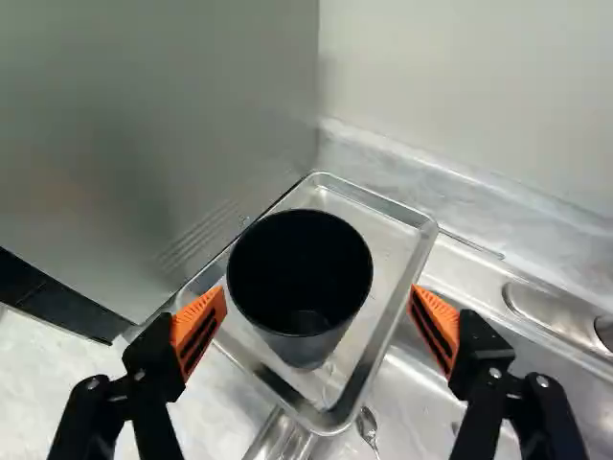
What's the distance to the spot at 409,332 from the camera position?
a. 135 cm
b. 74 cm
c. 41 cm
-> c
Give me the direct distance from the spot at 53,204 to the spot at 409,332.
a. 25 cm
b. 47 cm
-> b
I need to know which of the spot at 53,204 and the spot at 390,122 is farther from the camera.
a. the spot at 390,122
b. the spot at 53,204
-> a
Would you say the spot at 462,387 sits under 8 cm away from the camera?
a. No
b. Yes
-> a
